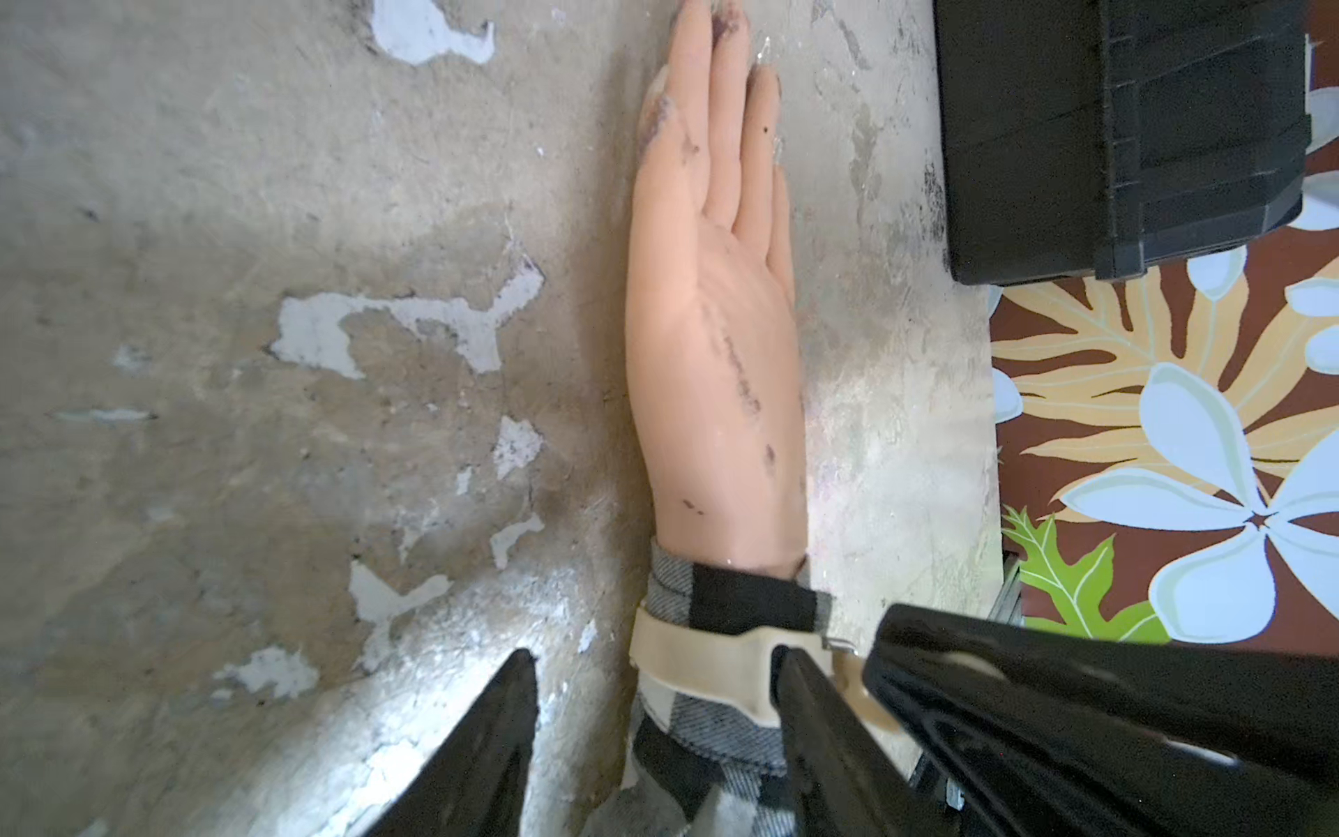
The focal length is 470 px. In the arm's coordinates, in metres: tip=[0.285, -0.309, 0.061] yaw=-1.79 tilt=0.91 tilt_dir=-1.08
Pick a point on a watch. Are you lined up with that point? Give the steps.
Watch: at (696, 641)
Where the gripper would land if lowered straight down: (540, 614)
Error right in the image ~ 0.027 m
Error up in the image ~ -0.004 m
Image right, in the arm's axes = (cos(yaw), sin(yaw)) = (cos(-1.79), sin(-1.79)) = (-0.217, -0.976)
Image up, in the arm's axes = (-sin(yaw), cos(yaw)) = (0.976, -0.217)
Move = error right * image right + error up * image up = 0.027 * (-0.217, -0.976) + (-0.004) * (0.976, -0.217) = (-0.010, -0.025) m
Goal = tip + move = (0.285, -0.309) + (-0.010, -0.025) = (0.275, -0.334) m
Length of the move = sqrt((-0.010)**2 + (-0.025)**2) = 0.027 m
Lined up (within 0.02 m)? 0.027 >= 0.02, so no
